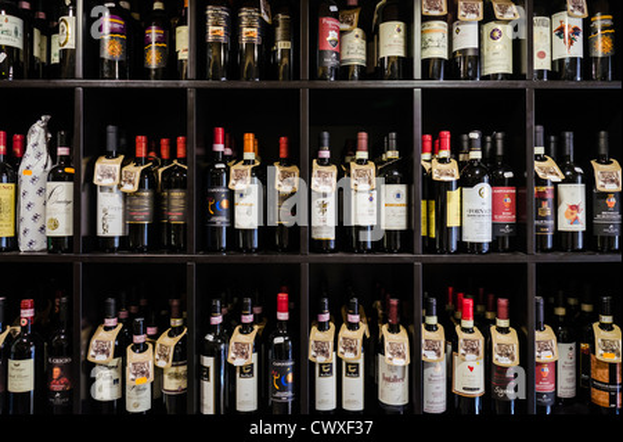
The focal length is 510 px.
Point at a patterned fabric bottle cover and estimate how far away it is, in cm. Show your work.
Pixel: (33, 189)
Opposite edges: (29, 251), (43, 115)
Size in pixels = √((43 − 29)² + (251 − 115)²) = 137 px
Actual size ≈ 34.4 cm
Depth = focal length × actual size / size in pixels = 510 × 34.4 / 137 = 128.1 cm
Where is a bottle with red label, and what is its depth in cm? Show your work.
Pixel: (503, 198)
Opposite edges: (499, 132), (506, 251)
Size in pixels = √((506 − 499)² + (251 − 132)²) = 119 px
Actual size ≈ 29.6 cm
Depth = focal length × actual size / size in pixels = 510 × 29.6 / 119 = 126.9 cm
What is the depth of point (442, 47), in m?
1.267
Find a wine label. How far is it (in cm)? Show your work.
Pixel: (476, 214)
Opposite edges: (475, 241), (479, 183)
Size in pixels = √((479 − 475)² + (241 − 183)²) = 58 px
Actual size ≈ 14.2 cm
Depth = focal length × actual size / size in pixels = 510 × 14.2 / 58 = 124.9 cm
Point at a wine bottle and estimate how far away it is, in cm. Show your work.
Pixel: (543, 200)
Opposite edges: (539, 126), (546, 251)
Size in pixels = √((546 − 539)² + (251 − 126)²) = 125 px
Actual size ≈ 30.8 cm
Depth = focal length × actual size / size in pixels = 510 × 30.8 / 125 = 125.7 cm
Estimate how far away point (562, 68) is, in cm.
127.6
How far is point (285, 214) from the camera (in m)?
1.289
